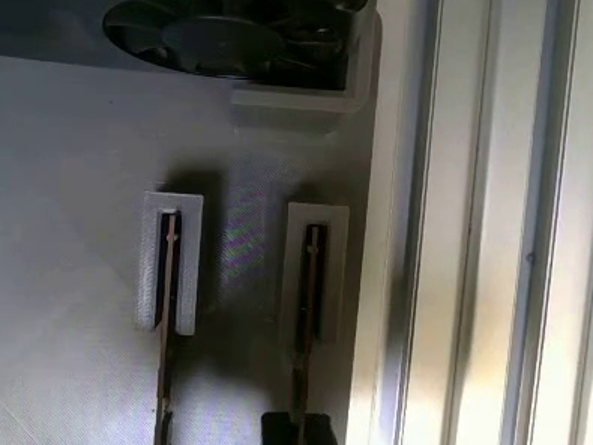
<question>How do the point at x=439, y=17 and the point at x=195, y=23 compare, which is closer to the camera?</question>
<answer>point at x=195, y=23</answer>
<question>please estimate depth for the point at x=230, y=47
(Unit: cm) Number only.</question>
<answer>12.4</answer>
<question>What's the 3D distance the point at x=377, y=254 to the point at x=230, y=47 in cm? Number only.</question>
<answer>7.7</answer>
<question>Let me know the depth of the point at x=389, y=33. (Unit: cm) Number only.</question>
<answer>17.2</answer>
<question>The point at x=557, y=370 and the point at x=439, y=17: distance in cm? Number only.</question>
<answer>11.0</answer>
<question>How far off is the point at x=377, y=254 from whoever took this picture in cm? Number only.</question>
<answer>17.4</answer>
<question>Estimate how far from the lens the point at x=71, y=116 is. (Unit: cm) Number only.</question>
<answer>16.1</answer>
